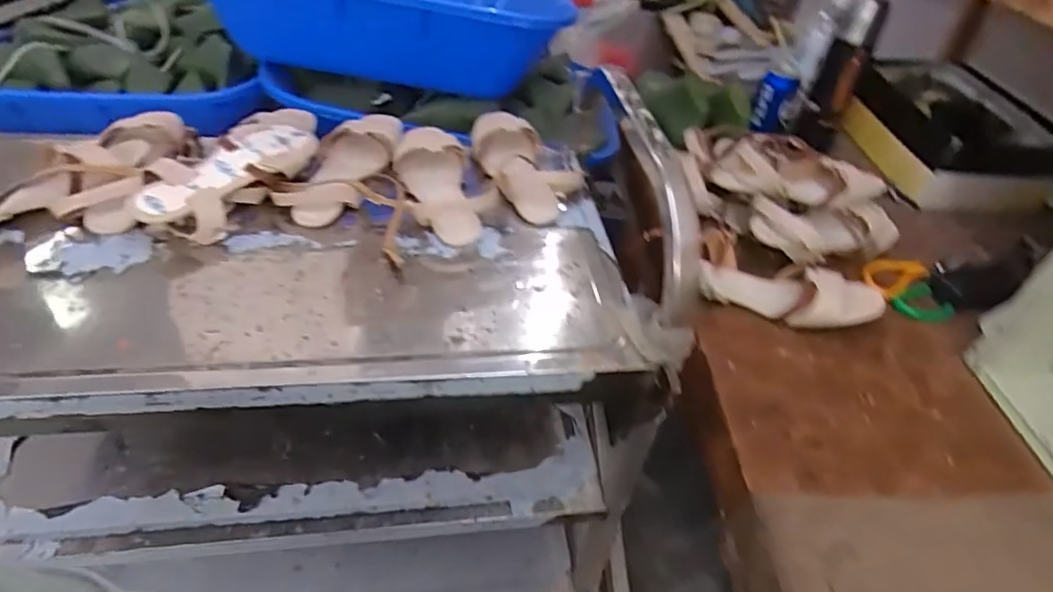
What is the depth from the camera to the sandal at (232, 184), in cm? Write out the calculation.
Edge pixels: (146, 224), (313, 115)
True size across the view ~ 24.1 cm
Apparent size = sqrt((313 - 146)**2 + (224 - 115)**2) = 199 px
Focal length ~ 580 px
Distance from the camera = focal length * true size / apparent size = 580 * 24.1 / 199 = 70.2 cm
